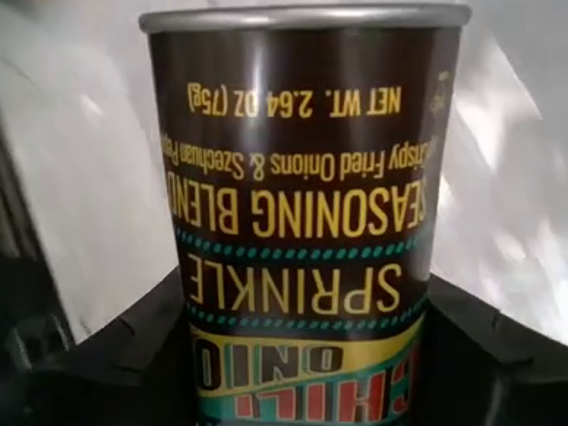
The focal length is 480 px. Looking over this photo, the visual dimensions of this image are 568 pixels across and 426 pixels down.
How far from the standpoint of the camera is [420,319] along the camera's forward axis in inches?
3.13

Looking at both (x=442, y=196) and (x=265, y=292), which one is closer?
(x=265, y=292)

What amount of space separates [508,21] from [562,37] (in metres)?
0.028

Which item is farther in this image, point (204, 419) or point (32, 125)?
point (32, 125)

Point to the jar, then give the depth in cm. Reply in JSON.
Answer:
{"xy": [305, 208], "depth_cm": 6.7}

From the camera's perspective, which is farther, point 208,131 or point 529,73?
point 529,73

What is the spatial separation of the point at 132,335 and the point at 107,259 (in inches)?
16.68

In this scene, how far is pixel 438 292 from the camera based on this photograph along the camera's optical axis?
8.6cm

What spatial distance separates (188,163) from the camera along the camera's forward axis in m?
0.069

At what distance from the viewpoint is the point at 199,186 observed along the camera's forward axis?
0.227ft

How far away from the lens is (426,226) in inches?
2.99

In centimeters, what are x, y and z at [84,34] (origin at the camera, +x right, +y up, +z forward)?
(-20.1, 18.0, 45.3)

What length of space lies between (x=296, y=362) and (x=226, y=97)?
0.042 m

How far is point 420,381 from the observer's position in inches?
3.31

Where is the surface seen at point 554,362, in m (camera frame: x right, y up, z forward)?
(0.035, -0.019, 0.064)

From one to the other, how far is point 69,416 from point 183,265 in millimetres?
39

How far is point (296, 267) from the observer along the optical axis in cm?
7.0

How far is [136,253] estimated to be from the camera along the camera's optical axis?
0.435m
